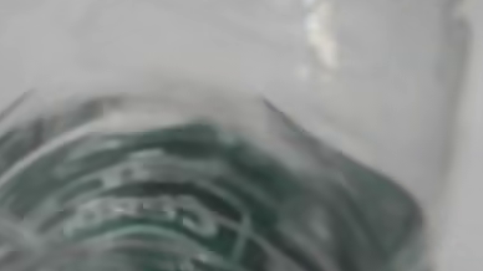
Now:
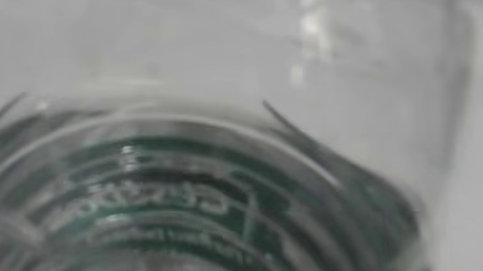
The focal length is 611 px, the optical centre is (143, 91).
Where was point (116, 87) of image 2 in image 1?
[118, 76]
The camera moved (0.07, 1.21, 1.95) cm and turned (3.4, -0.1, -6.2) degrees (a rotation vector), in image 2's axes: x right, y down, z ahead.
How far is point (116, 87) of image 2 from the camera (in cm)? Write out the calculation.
Same point in image 1: (118, 76)
Lens distortion: small
Without the rotation = (118, 76) rotated by (-3.4, 0.1, 6.2) degrees = (119, 110)
Disparity in y = 110 - 87 = 23 px
Pixels from centre = 110 - 91 = 19 px
Depth = (focal length * move down - pixels from centre * move ahead) / disparity = (611 * 1.21 - 19 * 1.95) / 23 = (739.31 - 37.05) / 23 = 702.26 / 23 = 30.5 cm
